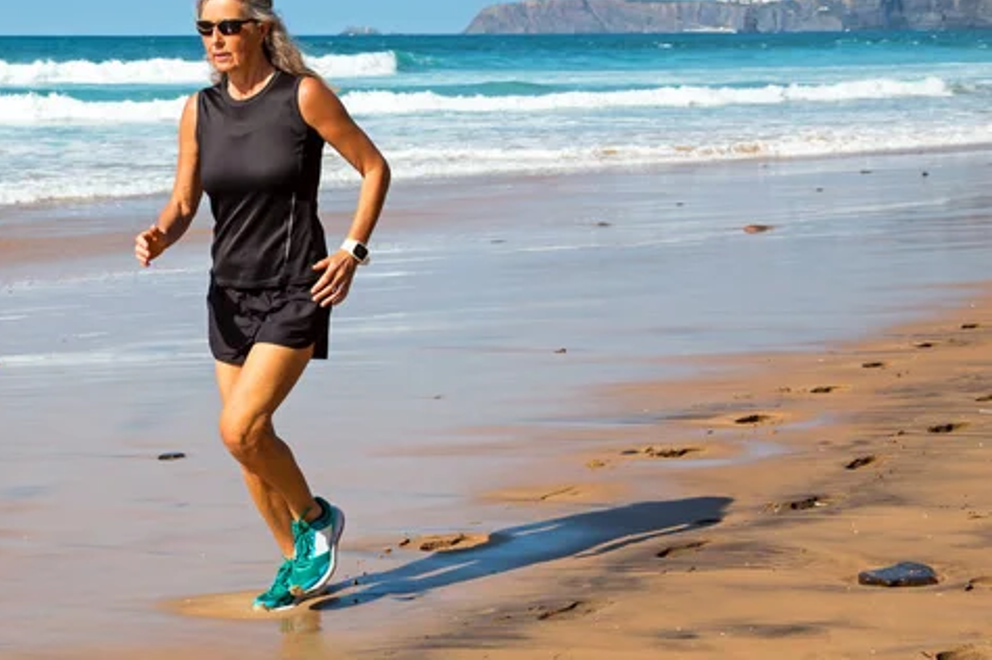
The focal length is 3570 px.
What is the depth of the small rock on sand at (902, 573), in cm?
847.7
